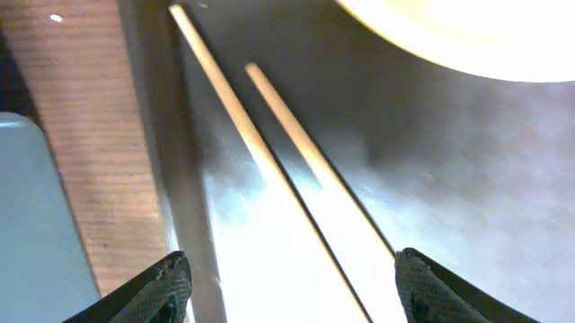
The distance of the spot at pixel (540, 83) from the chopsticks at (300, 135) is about 9.6cm.
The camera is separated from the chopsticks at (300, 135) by 12.4cm.
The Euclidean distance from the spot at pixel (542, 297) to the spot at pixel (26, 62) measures 25.7cm.
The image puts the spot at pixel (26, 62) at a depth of 12.4cm.
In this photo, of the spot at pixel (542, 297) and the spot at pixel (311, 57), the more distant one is the spot at pixel (542, 297).
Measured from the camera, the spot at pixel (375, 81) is 11.7cm away.
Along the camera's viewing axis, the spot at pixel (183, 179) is 13.1cm out.
